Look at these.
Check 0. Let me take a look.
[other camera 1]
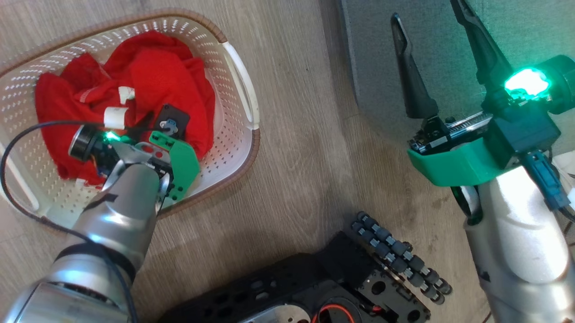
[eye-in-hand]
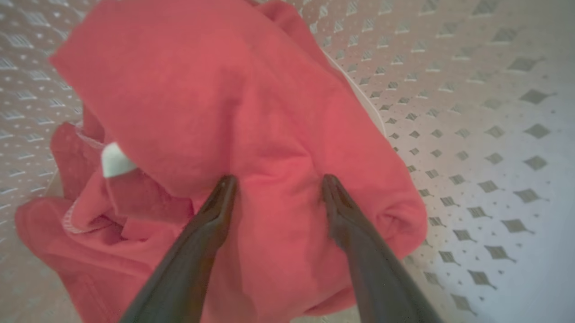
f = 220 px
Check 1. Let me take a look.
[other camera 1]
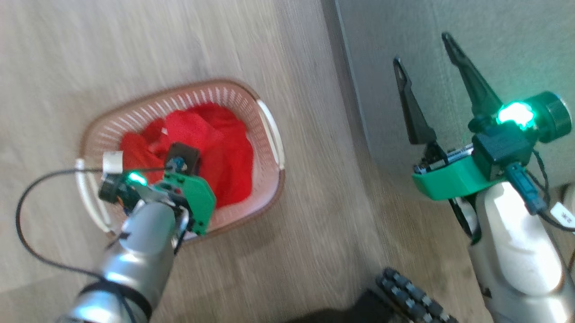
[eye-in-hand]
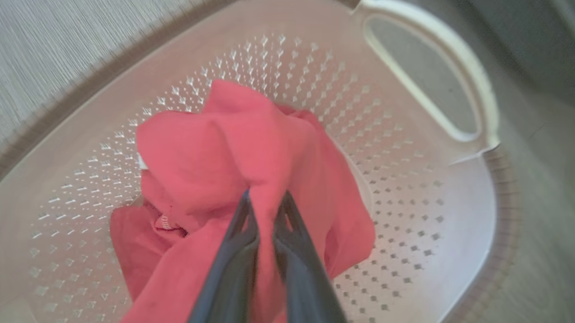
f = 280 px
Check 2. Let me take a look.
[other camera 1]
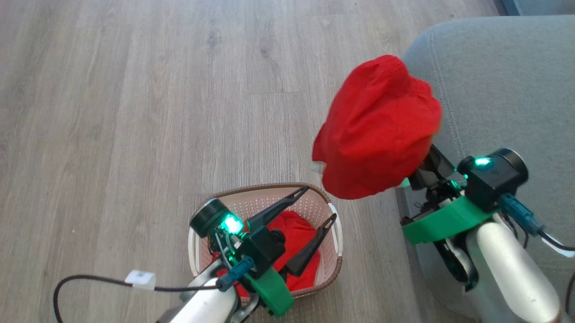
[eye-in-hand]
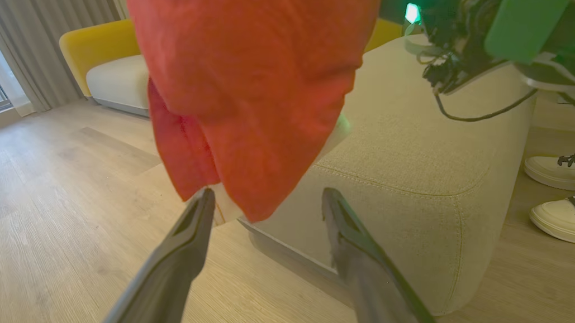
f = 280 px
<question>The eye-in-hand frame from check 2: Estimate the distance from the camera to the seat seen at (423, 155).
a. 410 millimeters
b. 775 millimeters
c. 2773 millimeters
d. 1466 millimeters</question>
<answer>a</answer>
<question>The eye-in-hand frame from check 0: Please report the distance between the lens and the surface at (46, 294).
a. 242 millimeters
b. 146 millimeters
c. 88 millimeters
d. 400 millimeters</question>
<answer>b</answer>
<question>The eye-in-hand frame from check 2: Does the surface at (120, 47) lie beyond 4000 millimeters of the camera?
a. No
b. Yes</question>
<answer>a</answer>
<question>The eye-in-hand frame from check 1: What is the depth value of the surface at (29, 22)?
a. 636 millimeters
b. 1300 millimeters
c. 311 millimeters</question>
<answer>c</answer>
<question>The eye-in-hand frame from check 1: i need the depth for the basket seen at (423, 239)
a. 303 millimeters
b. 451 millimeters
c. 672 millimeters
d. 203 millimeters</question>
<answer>d</answer>
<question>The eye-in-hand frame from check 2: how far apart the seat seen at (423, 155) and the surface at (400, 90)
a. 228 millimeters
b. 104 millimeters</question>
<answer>a</answer>
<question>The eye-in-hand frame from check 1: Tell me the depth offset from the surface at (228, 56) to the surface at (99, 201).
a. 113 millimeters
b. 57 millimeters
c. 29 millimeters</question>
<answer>c</answer>
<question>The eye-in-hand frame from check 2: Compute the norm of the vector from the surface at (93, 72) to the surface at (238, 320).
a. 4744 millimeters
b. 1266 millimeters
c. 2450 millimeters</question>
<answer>c</answer>
